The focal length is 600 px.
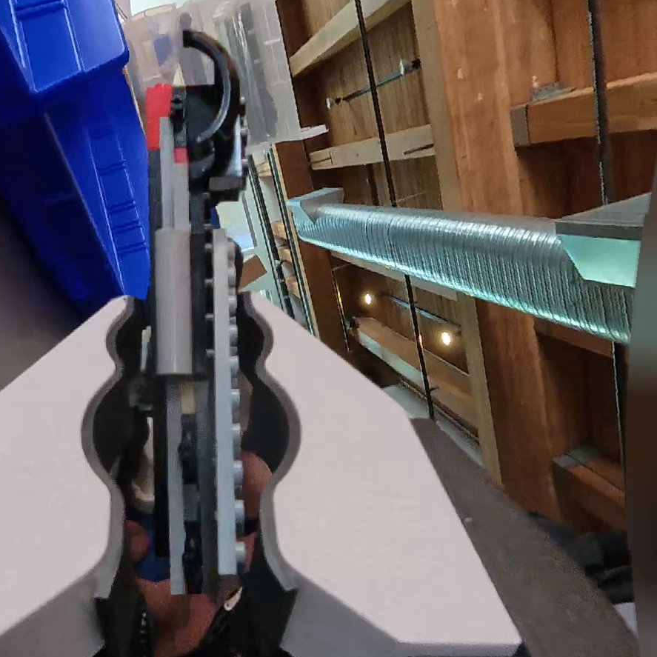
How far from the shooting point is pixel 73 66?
28.5 cm

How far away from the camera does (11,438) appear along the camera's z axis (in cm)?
8.1

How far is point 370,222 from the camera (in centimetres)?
489.3

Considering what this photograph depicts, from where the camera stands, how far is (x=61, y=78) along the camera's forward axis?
282 mm

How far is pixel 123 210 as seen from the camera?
0.506m

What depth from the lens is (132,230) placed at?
498 mm
